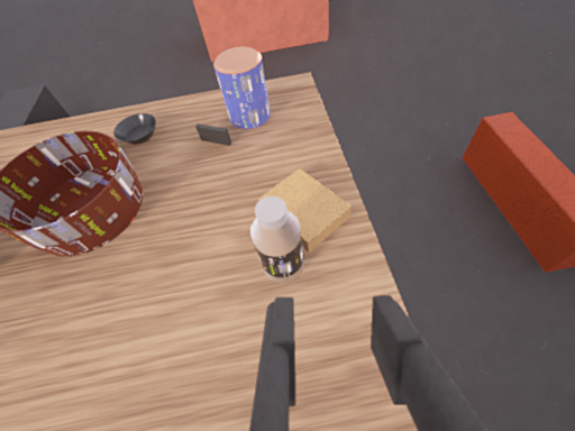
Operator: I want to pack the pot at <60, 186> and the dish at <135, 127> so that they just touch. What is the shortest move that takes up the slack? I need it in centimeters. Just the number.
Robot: 4.4
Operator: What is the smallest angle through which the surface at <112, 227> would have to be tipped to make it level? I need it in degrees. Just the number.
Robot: 82
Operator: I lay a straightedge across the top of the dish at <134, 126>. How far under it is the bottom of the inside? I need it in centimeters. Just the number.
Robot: 1.6
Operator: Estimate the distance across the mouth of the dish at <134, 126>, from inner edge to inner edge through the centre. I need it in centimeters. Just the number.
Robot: 7.3
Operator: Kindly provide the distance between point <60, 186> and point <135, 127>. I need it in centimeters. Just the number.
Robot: 16.3
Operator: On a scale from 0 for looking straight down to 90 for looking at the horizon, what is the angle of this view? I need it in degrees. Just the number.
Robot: 35
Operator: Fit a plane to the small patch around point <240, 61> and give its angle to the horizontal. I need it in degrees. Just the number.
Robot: 0
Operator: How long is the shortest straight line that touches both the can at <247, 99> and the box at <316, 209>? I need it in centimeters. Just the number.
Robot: 14.3
